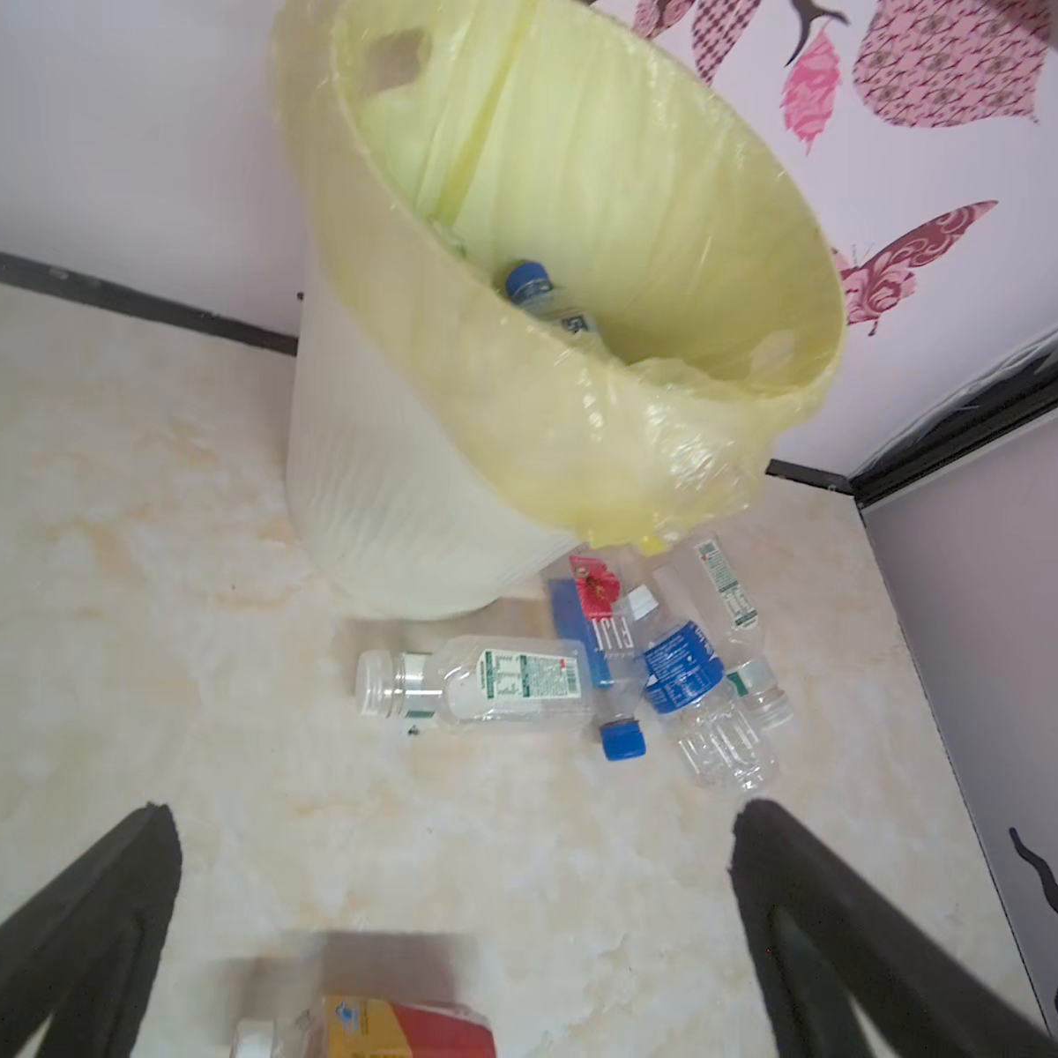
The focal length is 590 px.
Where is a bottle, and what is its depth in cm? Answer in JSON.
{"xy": [520, 685], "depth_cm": 39.9}
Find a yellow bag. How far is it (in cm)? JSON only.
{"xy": [496, 134], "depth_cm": 37.7}
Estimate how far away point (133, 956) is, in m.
0.082
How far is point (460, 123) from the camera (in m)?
0.365
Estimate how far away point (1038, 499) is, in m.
0.614
